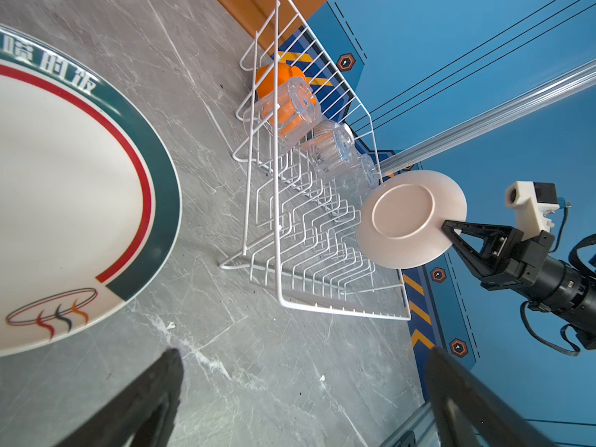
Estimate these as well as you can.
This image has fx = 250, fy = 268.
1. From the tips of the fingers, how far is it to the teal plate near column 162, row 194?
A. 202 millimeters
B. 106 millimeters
A
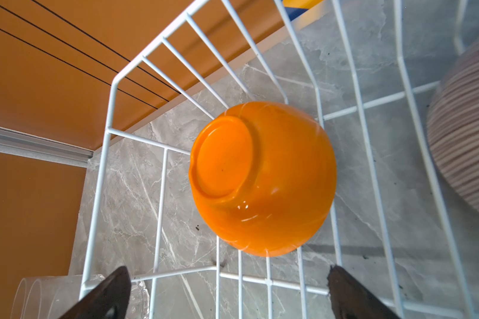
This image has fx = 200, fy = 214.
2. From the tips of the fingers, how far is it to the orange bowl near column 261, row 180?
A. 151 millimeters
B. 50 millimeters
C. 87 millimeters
B
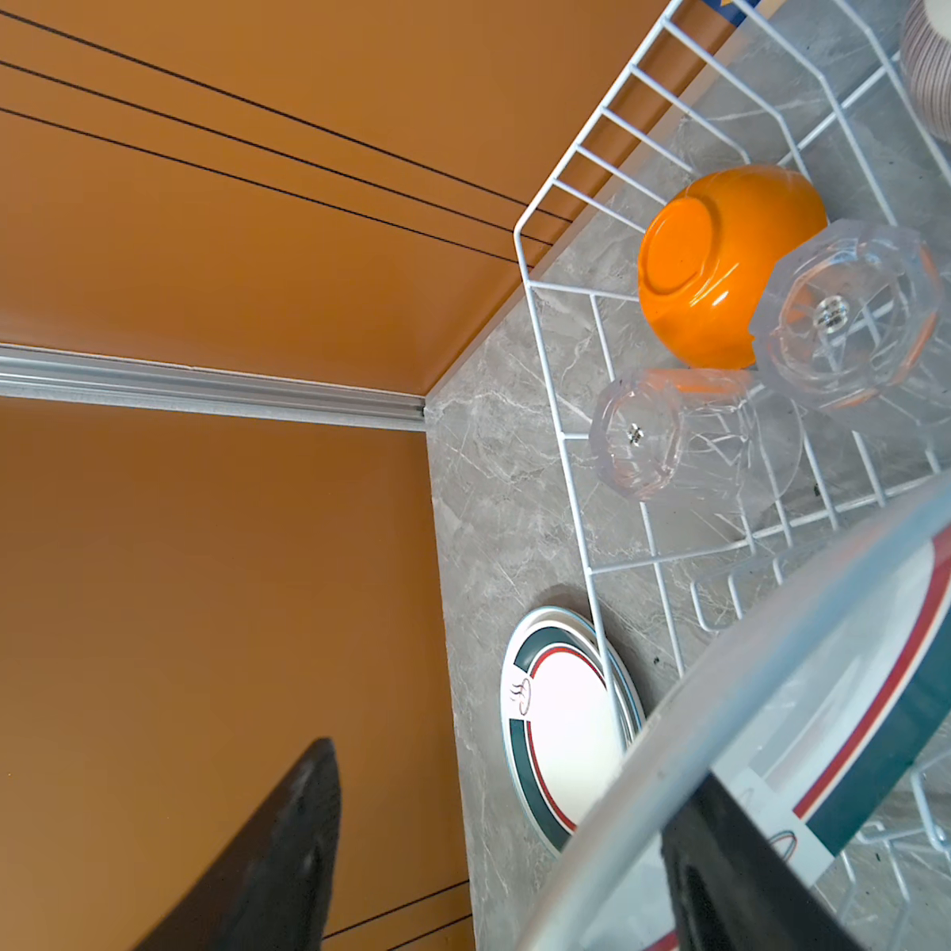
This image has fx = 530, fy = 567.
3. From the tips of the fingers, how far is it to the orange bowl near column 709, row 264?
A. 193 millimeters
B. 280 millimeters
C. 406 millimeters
B
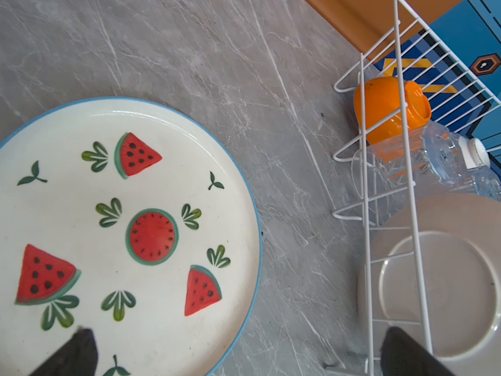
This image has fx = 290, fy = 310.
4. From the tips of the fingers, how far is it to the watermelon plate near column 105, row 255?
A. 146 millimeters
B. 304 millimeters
A
